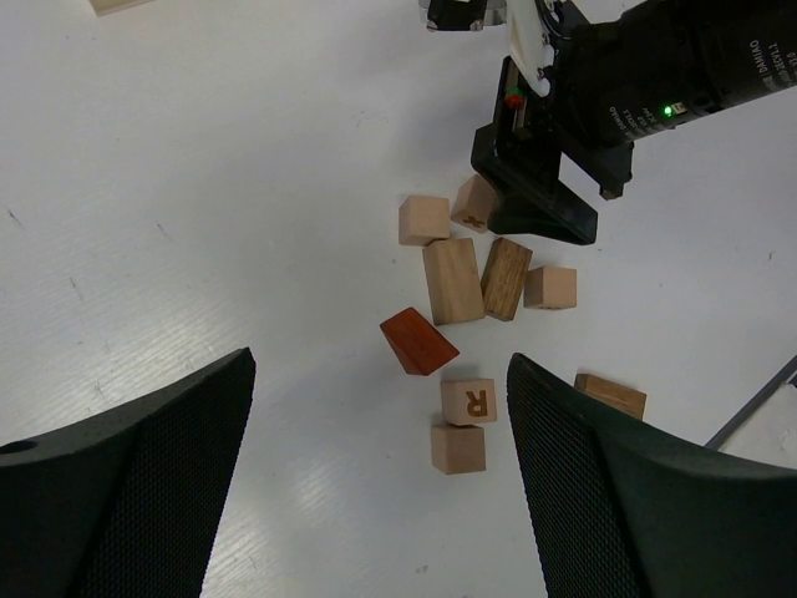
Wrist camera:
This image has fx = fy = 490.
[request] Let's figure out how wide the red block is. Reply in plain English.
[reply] Edge to edge, the red block spans 3.3 cm.
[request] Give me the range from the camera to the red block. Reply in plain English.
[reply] The z-distance from the camera to the red block is 34.3 cm.
